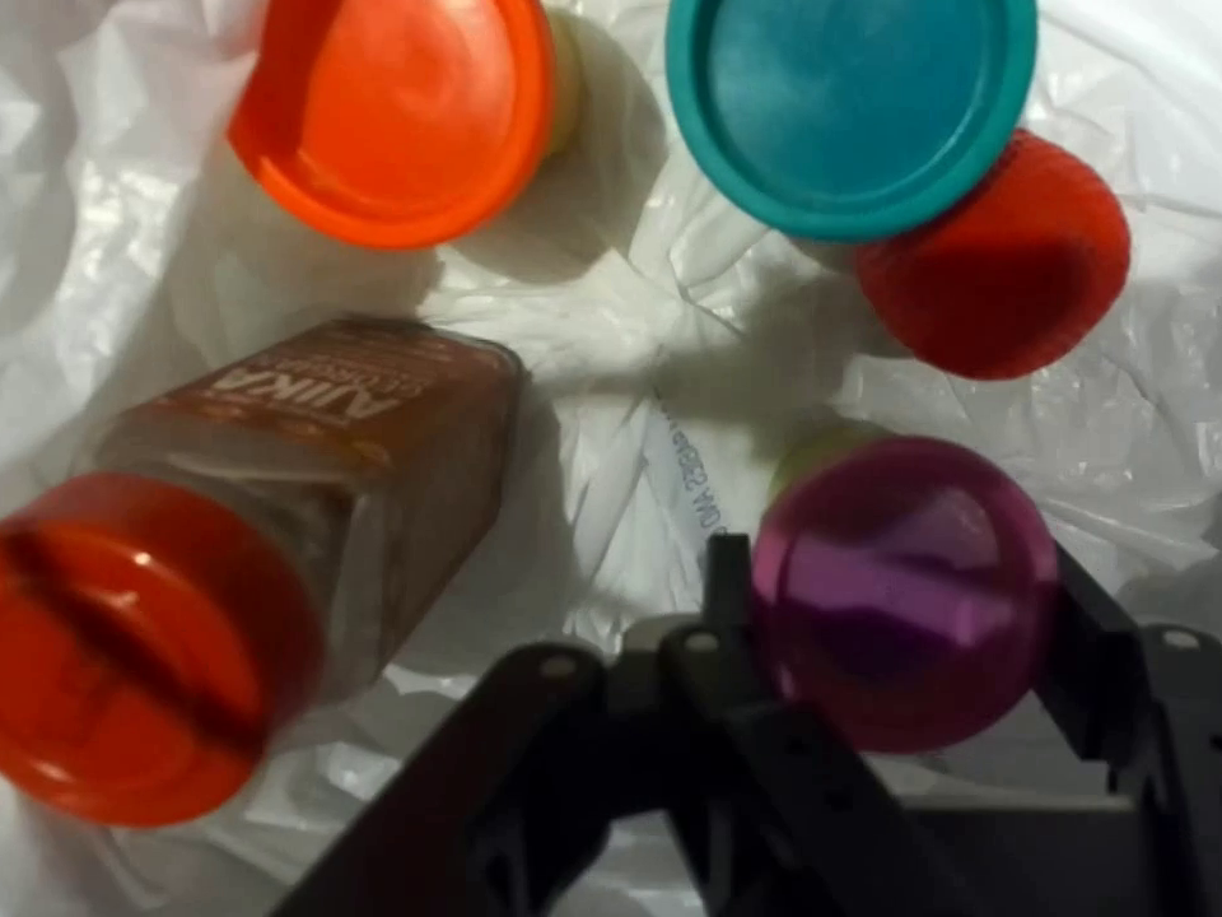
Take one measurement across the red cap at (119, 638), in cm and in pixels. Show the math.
Real size: about 4.3 cm
Edge pixels: (7, 776), (226, 508)
Size in pixels = sqrt((226 - 7)^2 + (776 - 508)^2) = 346 px
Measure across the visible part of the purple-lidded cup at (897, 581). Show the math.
Real size: about 4.8 cm
Edge pixels: (832, 465), (980, 729)
Size in pixels = sqrt((980 - 832)^2 + (729 - 465)^2) = 303 px
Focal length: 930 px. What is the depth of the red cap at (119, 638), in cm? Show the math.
Distance = focal length * real size / size in pixels = 930 * 4.3 / 346 = 11.6 cm
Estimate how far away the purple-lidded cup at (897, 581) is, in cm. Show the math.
Distance = focal length * real size / size in pixels = 930 * 4.8 / 303 = 14.7 cm
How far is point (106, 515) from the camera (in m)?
0.11
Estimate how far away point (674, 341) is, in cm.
19.0
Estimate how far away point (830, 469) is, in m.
0.15
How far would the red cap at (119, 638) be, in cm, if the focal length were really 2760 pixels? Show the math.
Distance = focal length * real size / size in pixels = 2760 * 4.3 / 346 = 34.3 cm
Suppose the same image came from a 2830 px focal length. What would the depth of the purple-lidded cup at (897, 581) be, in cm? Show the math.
Distance = focal length * real size / size in pixels = 2830 * 4.8 / 303 = 44.8 cm
